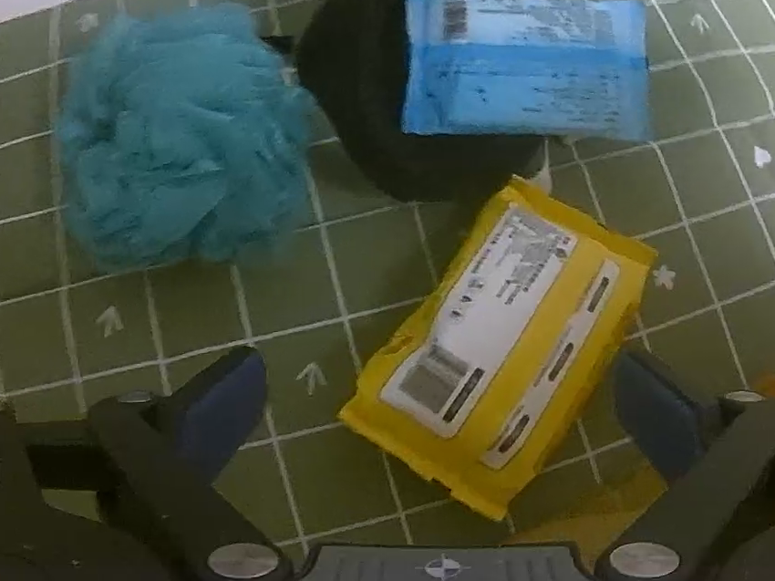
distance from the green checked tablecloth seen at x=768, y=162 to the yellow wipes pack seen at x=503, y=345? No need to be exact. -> 217 mm
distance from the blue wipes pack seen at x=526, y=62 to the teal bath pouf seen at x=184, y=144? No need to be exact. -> 171 mm
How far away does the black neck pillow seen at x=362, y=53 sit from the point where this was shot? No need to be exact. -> 279 mm
